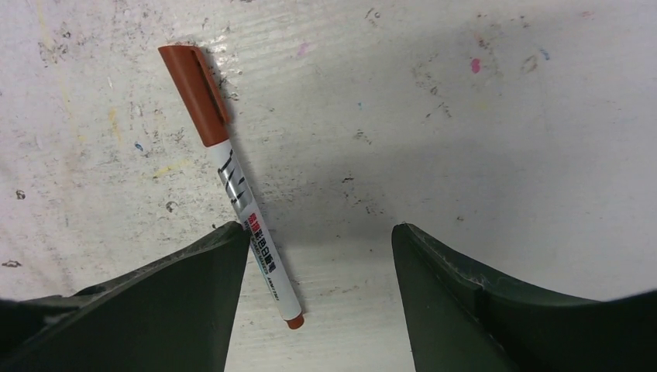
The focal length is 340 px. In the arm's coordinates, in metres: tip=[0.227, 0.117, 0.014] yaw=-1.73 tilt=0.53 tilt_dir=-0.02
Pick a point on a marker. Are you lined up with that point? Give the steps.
Marker: at (184, 58)
Spot straight below the gripper: (321, 217)
Gap right in the picture ≈ -0.054 m
Gap up in the picture ≈ 0.069 m
Picture right, in the arm's axes = (cos(yaw), sin(yaw)) = (cos(-1.73), sin(-1.73)) = (-0.159, -0.987)
Picture up, in the arm's axes = (-sin(yaw), cos(yaw)) = (0.987, -0.159)
Move = gap right × picture right + gap up × picture up = -0.054 × (-0.159, -0.987) + 0.069 × (0.987, -0.159) = (0.077, 0.042) m
Target = tip + move = (0.227, 0.117) + (0.077, 0.042) = (0.304, 0.159) m
Length of the move = √(0.077² + 0.042²) = 0.088 m
Lined up (within 0.02 m)? 0.088 ≥ 0.02, so no
